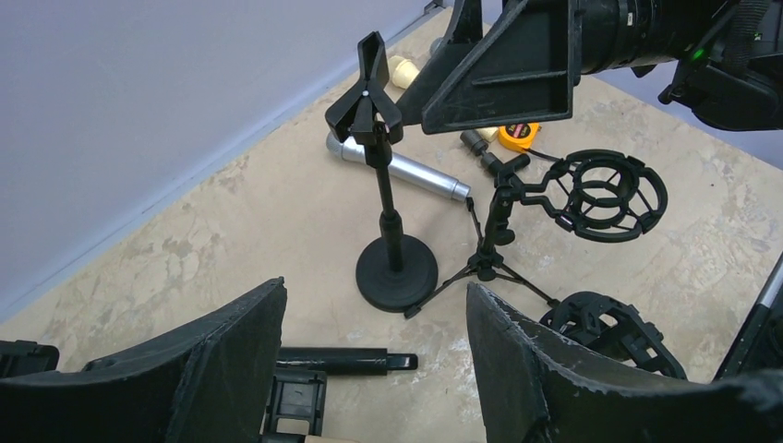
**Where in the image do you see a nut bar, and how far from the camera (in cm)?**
I can't see the nut bar here.

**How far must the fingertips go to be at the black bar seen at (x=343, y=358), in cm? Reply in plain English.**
Roughly 33.8 cm.

